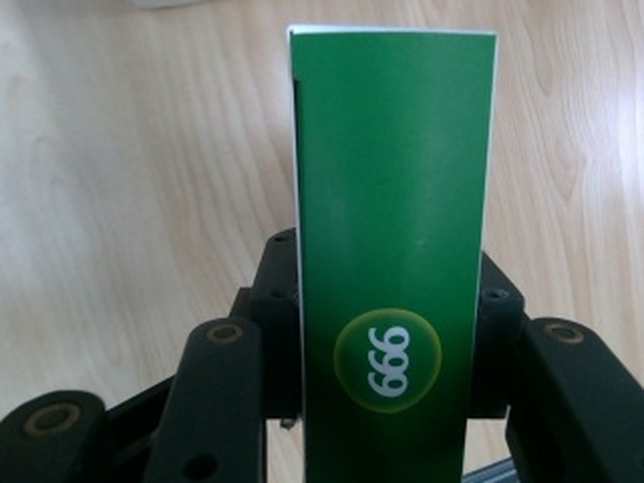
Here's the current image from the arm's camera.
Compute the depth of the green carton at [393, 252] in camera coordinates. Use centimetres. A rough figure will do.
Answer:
Around 7 cm.
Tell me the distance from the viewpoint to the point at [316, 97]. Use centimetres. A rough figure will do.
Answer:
Approximately 6 cm.
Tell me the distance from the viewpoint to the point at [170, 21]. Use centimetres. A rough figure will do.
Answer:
Estimated at 22 cm.
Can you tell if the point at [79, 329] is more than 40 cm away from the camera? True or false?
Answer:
False.
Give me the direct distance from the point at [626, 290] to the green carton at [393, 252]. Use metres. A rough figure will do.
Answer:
About 0.30 m.
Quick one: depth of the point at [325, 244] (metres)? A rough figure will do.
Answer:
Roughly 0.07 m from the viewpoint.
